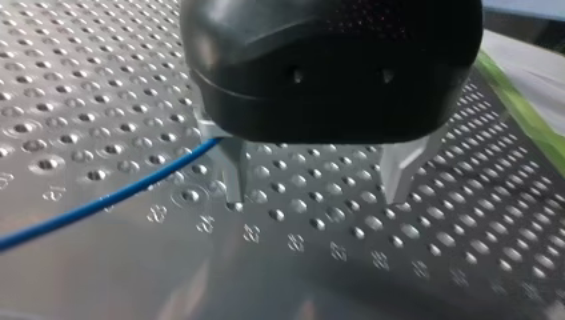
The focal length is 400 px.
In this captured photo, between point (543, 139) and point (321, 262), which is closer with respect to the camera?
point (321, 262)

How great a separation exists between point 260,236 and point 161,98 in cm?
11.3

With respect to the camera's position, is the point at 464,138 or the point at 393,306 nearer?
the point at 393,306

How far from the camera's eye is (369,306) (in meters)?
0.162

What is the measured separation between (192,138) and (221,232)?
0.218 feet

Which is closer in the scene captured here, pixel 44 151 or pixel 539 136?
pixel 44 151

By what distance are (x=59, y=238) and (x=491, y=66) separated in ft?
1.710

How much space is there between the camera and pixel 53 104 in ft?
0.668

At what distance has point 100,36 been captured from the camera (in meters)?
0.275

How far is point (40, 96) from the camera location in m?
0.207

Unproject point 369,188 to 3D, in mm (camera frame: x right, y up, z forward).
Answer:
(46, -9, 225)

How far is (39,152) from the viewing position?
17.5 cm

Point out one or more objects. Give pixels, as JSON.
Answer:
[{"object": "cable", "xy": [100, 203]}]

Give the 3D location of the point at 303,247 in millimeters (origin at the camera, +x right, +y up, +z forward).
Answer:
(7, -33, 176)

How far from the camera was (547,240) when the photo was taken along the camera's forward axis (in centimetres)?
23.6

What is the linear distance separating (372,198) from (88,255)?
0.140m

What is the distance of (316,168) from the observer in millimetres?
225

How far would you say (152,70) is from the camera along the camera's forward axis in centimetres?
26.2
